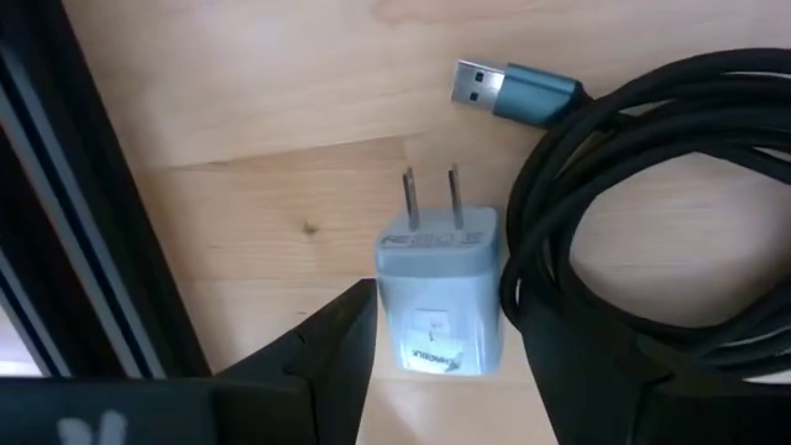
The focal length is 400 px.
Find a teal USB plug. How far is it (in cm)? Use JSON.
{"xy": [509, 92], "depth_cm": 10.2}
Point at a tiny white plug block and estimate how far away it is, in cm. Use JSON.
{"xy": [440, 303], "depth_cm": 9.9}
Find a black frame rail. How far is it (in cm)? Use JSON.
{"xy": [74, 211], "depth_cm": 14.1}
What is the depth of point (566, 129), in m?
0.097
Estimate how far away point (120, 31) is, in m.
0.128
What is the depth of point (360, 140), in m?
0.124
